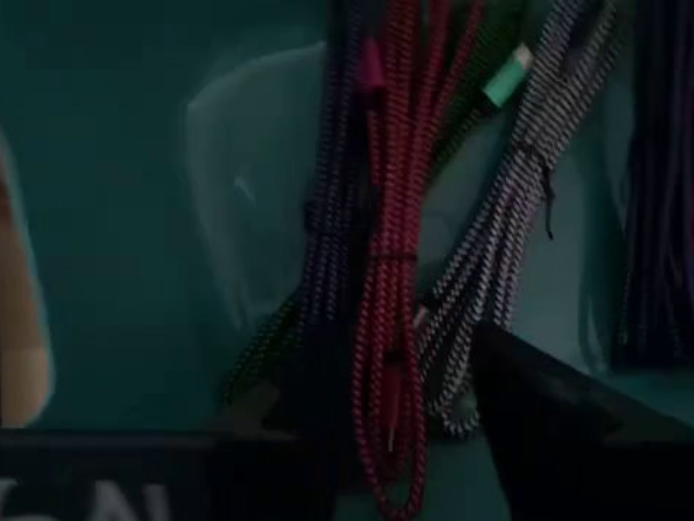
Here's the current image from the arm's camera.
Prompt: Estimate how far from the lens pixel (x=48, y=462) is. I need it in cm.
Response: 3.5

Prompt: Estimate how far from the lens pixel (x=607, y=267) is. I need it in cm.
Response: 16.6

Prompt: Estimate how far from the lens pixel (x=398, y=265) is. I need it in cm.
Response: 14.4

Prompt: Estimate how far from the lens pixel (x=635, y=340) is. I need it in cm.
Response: 15.7

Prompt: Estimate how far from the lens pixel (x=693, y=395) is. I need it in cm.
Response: 16.0

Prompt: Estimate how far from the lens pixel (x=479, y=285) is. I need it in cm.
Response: 16.0

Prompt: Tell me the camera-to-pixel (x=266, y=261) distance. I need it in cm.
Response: 17.1

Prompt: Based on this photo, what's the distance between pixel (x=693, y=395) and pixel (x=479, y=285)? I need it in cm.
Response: 9.0

